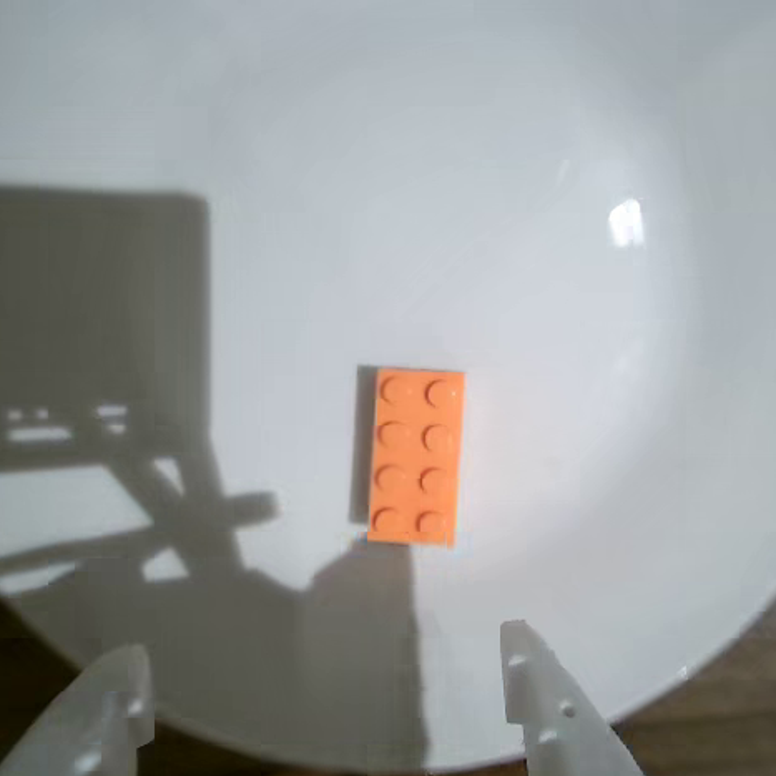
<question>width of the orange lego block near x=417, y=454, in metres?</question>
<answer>0.019 m or so.</answer>
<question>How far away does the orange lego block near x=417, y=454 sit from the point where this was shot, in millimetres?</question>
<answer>About 122 mm from the camera.</answer>
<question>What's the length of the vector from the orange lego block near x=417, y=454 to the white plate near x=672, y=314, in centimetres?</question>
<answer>~6.3 cm</answer>
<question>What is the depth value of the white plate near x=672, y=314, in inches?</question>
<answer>It's roughly 5.0 in from the lens.</answer>
